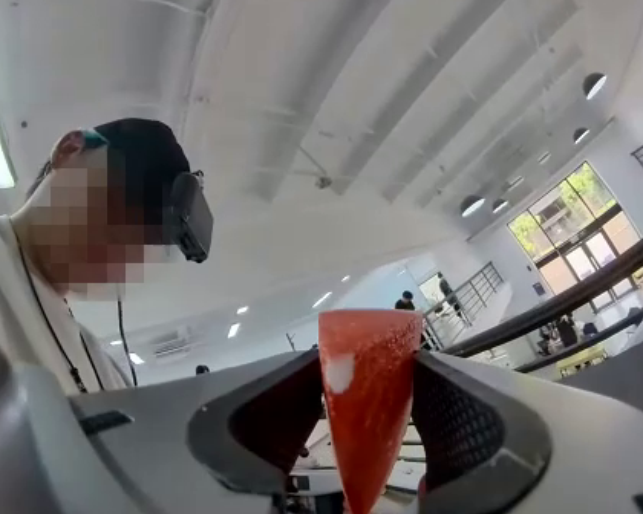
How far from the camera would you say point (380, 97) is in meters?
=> 2.32
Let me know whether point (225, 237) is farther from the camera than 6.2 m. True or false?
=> False.
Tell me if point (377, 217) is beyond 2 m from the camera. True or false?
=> True.
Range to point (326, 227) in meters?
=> 3.47
